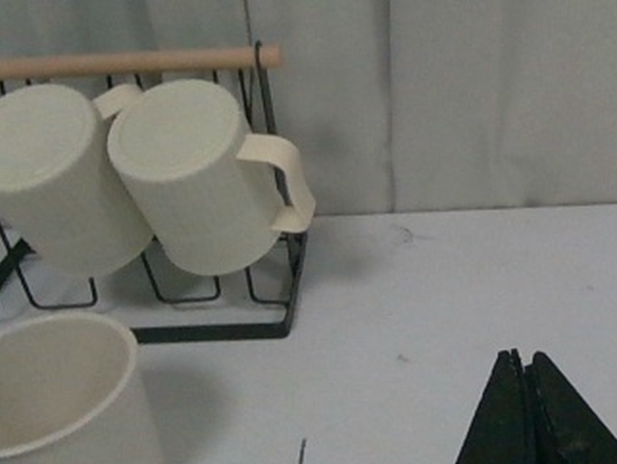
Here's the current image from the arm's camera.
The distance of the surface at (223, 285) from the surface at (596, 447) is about 19 inches.
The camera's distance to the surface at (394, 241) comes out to 24 inches.
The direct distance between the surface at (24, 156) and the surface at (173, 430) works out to 7 inches.
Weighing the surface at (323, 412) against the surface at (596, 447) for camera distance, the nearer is the surface at (596, 447).
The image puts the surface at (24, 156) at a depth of 17 inches.
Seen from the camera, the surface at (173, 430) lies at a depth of 18 inches.
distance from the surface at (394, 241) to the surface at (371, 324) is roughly 4 inches
